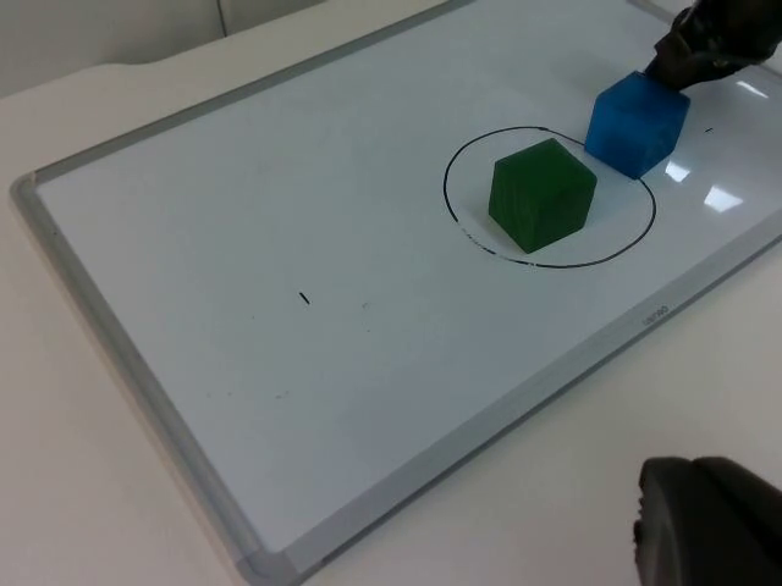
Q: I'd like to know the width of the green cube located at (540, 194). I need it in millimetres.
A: roughly 72 mm
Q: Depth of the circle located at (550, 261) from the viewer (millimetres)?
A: roughly 514 mm
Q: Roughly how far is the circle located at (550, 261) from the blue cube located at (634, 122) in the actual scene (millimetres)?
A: roughly 120 mm
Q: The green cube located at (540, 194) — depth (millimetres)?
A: roughly 484 mm
